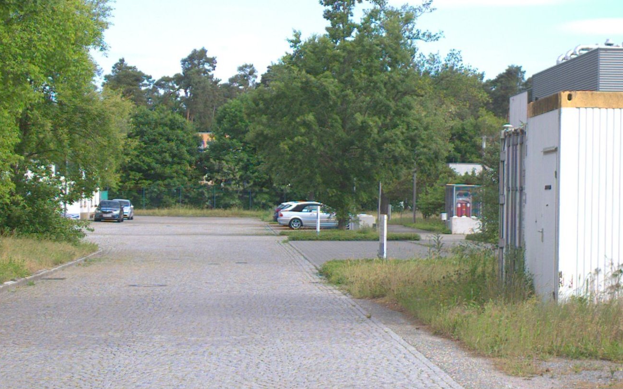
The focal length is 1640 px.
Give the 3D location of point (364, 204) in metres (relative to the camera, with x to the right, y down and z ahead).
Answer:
(2.40, 0.45, 74.08)

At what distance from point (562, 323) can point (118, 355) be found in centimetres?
467

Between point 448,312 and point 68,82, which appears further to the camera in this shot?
point 68,82

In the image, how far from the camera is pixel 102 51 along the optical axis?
131 feet

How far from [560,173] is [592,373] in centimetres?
594

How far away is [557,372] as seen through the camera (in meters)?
15.0

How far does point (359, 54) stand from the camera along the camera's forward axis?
73.5 m

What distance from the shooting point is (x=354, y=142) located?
73.6 metres

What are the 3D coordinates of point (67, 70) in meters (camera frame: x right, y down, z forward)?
(-5.73, -2.90, 38.45)

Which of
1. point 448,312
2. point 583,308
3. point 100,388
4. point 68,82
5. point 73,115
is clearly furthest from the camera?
point 73,115

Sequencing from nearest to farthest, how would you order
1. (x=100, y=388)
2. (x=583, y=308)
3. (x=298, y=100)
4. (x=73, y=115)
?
(x=100, y=388) < (x=583, y=308) < (x=73, y=115) < (x=298, y=100)

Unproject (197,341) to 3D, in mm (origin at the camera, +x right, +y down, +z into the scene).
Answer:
(-1270, 1615, 18086)

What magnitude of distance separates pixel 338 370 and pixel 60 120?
1204 inches

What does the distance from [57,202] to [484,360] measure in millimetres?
30720

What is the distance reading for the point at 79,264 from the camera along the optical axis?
3849cm

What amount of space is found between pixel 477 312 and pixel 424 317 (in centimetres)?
319

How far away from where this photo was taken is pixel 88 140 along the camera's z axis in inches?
1865

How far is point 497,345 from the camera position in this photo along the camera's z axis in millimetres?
16935

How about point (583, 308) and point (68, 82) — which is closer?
point (583, 308)

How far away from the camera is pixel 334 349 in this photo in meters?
17.1

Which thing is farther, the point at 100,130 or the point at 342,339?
the point at 100,130

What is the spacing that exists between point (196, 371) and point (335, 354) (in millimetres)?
2106

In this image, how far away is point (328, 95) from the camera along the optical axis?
240 ft
